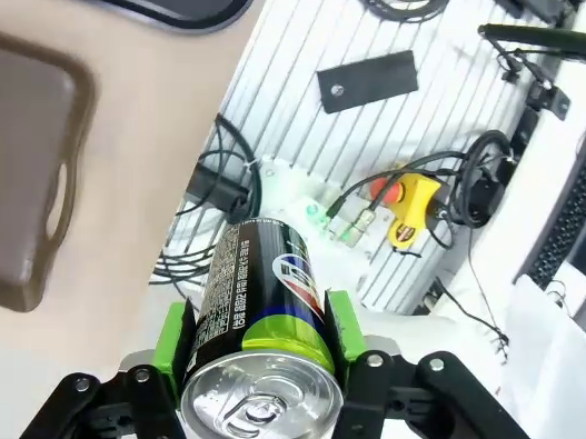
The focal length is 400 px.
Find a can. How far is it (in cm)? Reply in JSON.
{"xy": [262, 389], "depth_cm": 10.4}
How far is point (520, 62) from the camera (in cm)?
50.9
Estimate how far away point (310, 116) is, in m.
0.547
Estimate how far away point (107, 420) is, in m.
0.091
